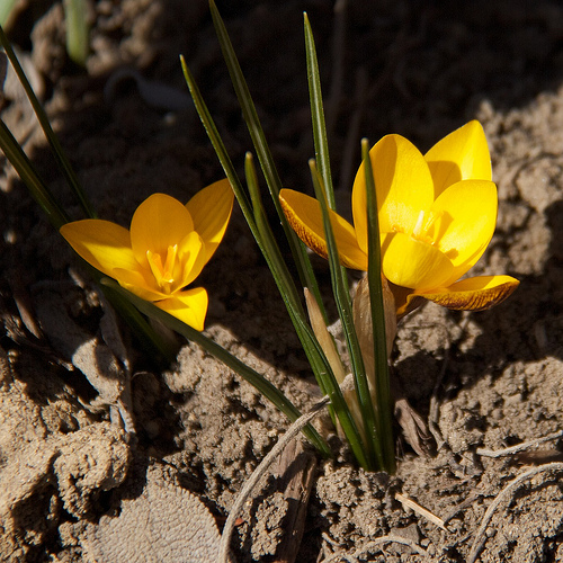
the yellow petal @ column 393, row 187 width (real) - 18 mm
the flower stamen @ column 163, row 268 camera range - 217 mm
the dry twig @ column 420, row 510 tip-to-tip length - 14 mm
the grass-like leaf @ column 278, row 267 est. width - 3 mm
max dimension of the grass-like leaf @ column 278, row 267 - 94 mm
